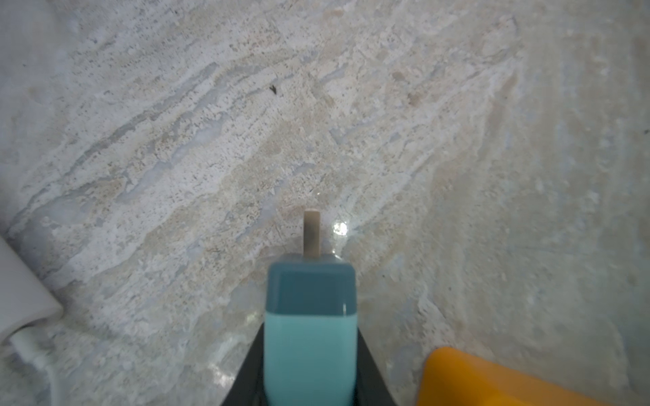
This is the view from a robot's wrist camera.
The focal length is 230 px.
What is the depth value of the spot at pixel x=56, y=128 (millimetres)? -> About 119 millimetres from the camera.
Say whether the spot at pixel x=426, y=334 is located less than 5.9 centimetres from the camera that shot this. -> No.
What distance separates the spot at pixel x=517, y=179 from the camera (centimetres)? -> Close to 10.7 centimetres.
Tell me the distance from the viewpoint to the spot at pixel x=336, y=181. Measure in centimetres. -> Maybe 11.0 centimetres.
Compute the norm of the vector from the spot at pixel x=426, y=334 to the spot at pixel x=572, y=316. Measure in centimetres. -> About 6.3 centimetres apart.
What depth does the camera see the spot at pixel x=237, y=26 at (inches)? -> Close to 4.8 inches.
